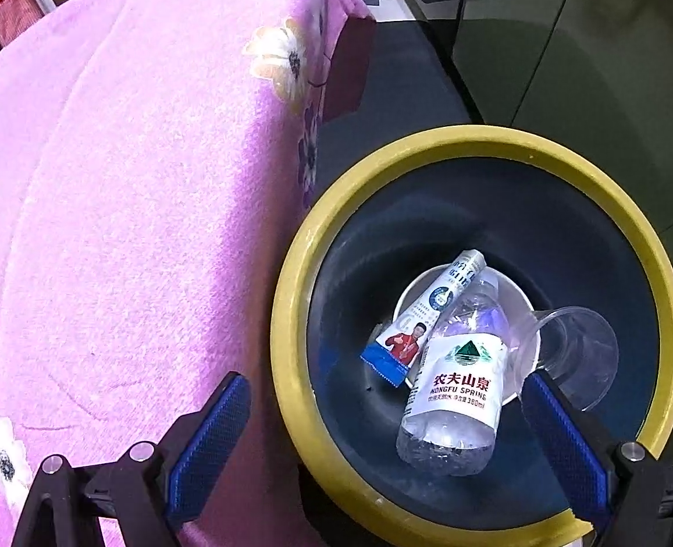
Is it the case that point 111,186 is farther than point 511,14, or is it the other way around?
point 511,14

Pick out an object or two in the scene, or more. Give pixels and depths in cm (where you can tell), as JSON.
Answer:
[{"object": "blue-and-white wrapper", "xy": [420, 323], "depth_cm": 26.8}, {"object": "water bottle", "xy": [458, 393]}, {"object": "clear cup", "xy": [577, 346]}, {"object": "yellow-rimmed bin", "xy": [292, 305], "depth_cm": 15.9}]

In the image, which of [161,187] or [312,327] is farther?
[312,327]

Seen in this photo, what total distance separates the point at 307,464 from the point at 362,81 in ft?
1.571

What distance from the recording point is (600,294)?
194mm

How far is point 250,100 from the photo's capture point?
0.480 ft

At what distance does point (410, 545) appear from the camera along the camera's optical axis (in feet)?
0.401

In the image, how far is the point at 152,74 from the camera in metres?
0.163

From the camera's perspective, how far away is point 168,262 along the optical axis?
0.125m

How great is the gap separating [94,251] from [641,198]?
1.943ft

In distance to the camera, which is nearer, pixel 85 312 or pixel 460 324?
pixel 85 312

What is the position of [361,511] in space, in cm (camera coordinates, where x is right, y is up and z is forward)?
(0.8, -10.3, 13.0)

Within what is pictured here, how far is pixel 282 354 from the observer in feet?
0.501

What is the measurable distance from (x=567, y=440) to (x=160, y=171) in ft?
0.571

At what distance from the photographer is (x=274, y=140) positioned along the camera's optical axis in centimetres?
15.1

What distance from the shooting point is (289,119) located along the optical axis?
6.58 inches

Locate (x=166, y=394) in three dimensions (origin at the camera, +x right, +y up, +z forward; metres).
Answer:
(-0.060, -0.041, 0.110)

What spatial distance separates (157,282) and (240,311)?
0.111 feet
